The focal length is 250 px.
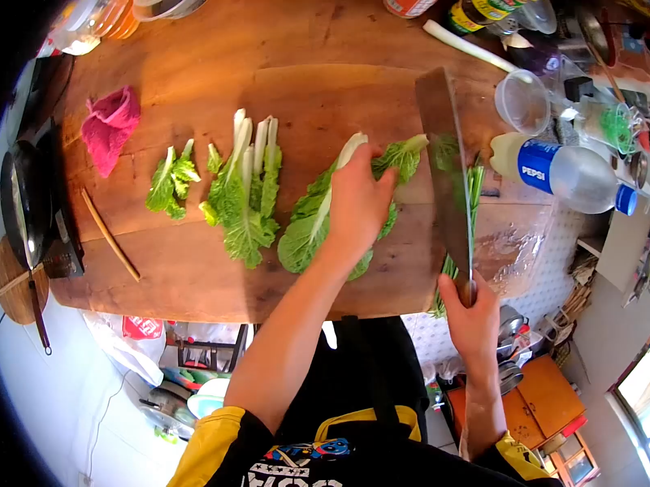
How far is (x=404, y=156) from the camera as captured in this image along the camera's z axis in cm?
29.9

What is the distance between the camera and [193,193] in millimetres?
354

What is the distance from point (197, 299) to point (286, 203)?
0.899ft

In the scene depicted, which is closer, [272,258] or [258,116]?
[258,116]

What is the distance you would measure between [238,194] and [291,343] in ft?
0.69

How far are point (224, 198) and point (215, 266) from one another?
0.450ft

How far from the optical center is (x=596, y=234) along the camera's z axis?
1.12 meters

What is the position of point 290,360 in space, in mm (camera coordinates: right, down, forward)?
(-38, 116, 230)

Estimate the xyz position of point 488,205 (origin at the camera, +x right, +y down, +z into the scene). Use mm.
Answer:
(284, -70, 369)

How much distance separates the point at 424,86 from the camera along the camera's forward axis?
284 millimetres

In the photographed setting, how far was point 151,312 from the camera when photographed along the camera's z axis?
46.8 cm

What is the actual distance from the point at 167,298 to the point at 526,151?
680mm

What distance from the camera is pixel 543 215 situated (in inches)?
14.87

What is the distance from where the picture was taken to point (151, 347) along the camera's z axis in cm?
77.1

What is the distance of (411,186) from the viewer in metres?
0.36

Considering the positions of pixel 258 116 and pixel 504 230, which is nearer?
pixel 258 116

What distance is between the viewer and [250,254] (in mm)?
374

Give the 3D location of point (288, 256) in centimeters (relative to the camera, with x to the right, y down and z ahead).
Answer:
(-5.6, 1.9, 38.2)

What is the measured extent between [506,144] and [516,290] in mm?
375

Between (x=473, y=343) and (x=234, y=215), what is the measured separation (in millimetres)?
349
